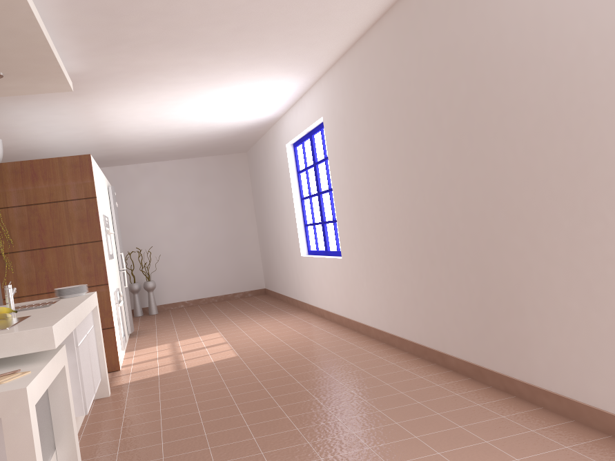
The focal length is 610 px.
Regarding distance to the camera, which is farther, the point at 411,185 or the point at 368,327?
the point at 368,327

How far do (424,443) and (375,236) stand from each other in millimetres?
2473

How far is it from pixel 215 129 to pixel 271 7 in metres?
4.21

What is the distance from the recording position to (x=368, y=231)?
17.3 feet

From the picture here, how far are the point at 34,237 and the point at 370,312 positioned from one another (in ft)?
10.1

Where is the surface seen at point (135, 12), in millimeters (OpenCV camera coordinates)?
(-1039, -1317, 3683)

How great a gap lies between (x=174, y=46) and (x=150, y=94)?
1371 mm

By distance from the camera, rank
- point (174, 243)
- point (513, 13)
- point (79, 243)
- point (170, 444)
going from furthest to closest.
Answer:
1. point (174, 243)
2. point (79, 243)
3. point (170, 444)
4. point (513, 13)

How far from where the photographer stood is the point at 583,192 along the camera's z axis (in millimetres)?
2648

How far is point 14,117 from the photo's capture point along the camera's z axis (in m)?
5.85

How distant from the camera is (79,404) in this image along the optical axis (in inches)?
141

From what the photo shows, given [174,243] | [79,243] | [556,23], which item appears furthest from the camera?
[174,243]

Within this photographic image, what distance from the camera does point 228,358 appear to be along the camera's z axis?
215 inches

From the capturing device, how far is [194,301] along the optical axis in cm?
1038

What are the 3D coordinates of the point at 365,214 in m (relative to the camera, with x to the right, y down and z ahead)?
(0.50, -0.13, 5.30)

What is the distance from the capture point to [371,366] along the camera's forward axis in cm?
448

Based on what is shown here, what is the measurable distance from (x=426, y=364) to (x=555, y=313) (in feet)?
4.96

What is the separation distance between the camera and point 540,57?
280cm

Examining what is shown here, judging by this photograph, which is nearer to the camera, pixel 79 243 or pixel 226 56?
pixel 226 56

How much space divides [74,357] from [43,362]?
3.23ft

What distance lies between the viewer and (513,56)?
2.99m

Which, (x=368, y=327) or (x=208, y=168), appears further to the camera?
(x=208, y=168)

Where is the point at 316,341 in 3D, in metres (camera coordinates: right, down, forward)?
(0.08, 1.03, 5.69)
